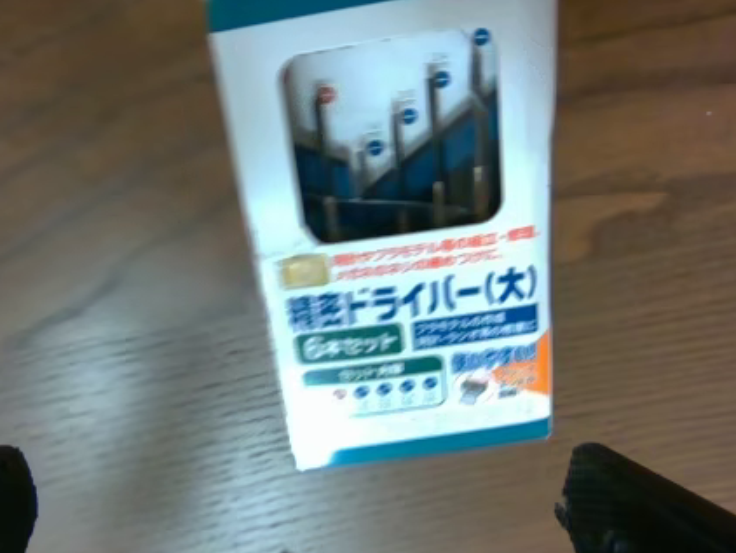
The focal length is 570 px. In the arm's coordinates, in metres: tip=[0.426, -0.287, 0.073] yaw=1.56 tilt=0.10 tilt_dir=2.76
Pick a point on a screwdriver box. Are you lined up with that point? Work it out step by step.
Screwdriver box: at (388, 68)
Where the gripper would land: (280, 339)
Offset right in the picture ~ 0.027 m
Offset up in the picture ~ 0.068 m
Picture right, in the arm's axes = (cos(yaw), sin(yaw)) = (cos(1.56), sin(1.56)) = (0.011, 1.000)
Picture up, in the arm's axes = (-sin(yaw), cos(yaw)) = (-1.000, 0.011)
Move = offset right * picture right + offset up * picture up = 0.027 * (0.011, 1.000) + 0.068 * (-1.000, 0.011) = (-0.068, 0.028) m
Goal = tip + move = (0.426, -0.287) + (-0.068, 0.028) = (0.358, -0.259) m
Length of the move = sqrt((-0.068)**2 + 0.028**2) = 0.074 m
Lined up (within 0.02 m)? 0.074 >= 0.02, so no
